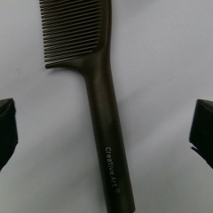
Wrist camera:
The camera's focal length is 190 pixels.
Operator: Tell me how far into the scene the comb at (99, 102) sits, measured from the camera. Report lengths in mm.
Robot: I'd estimate 123 millimetres.
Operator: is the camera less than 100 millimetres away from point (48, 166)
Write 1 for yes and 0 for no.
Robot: 0
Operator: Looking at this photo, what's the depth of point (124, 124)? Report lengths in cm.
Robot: Close to 13.7 centimetres.
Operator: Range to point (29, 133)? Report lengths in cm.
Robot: About 13.4 centimetres.
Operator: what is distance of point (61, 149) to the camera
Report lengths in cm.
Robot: About 13.5 centimetres.
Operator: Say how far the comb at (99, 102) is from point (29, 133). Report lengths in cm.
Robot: Best guess: 5.6 centimetres.
